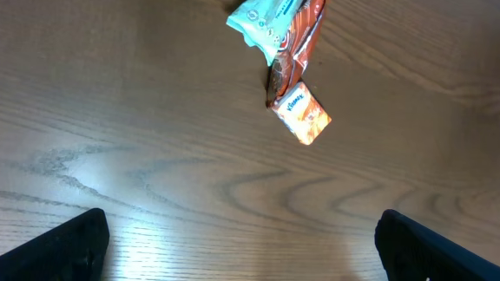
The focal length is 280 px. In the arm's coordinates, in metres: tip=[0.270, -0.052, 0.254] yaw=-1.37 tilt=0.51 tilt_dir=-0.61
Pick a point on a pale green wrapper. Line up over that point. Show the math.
Pale green wrapper: at (260, 19)
Where the gripper would land: (155, 129)
Gap right in the image ≈ 0.120 m
Gap up in the image ≈ 0.133 m
Image right, in the arm's axes = (cos(yaw), sin(yaw)) = (cos(-1.37), sin(-1.37)) = (0.199, -0.980)
Image up, in the arm's axes = (-sin(yaw), cos(yaw)) = (0.980, 0.199)
Move = gap right * image right + gap up * image up = 0.120 * (0.199, -0.980) + 0.133 * (0.980, 0.199) = (0.154, -0.091) m
New position = tip + move = (0.270, -0.052) + (0.154, -0.091) = (0.424, -0.143) m
Length of the move = sqrt(0.154^2 + (-0.091)^2) = 0.179 m
Lined up before moving (within 0.02 m)? 0.179 >= 0.02, so no
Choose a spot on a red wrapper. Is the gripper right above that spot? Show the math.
Red wrapper: at (301, 37)
Where the gripper would land: (155, 129)
Gap right in the image ≈ 0.180 m
Gap up in the image ≈ 0.117 m
Image right, in the arm's axes = (cos(yaw), sin(yaw)) = (cos(-1.37), sin(-1.37)) = (0.199, -0.980)
Image up, in the arm's axes = (-sin(yaw), cos(yaw)) = (0.980, 0.199)
Move = gap right * image right + gap up * image up = 0.180 * (0.199, -0.980) + 0.117 * (0.980, 0.199) = (0.150, -0.153) m
New position = tip + move = (0.270, -0.052) + (0.150, -0.153) = (0.420, -0.205) m
Length of the move = sqrt(0.150^2 + (-0.153)^2) = 0.214 m
Lined up (within 0.02 m)? 0.214 >= 0.02, so no
